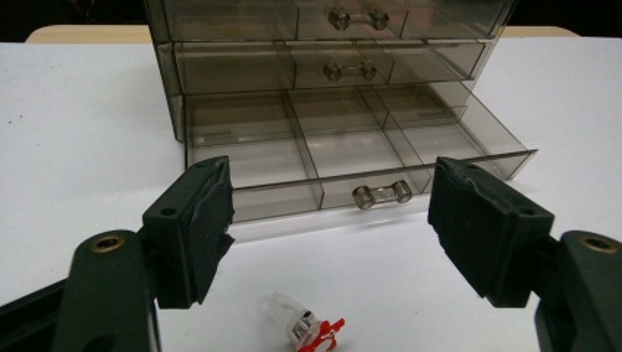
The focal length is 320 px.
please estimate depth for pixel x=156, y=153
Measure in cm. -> Roughly 22 cm.
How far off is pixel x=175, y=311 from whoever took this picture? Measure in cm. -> The camera is 15 cm from pixel x=175, y=311.
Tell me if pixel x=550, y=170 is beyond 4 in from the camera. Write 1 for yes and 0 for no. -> 1
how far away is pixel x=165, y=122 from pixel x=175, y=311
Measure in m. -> About 0.15 m.
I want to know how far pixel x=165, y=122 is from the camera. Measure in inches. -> Around 9 in.
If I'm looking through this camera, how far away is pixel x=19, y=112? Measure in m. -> Somewhere near 0.23 m.
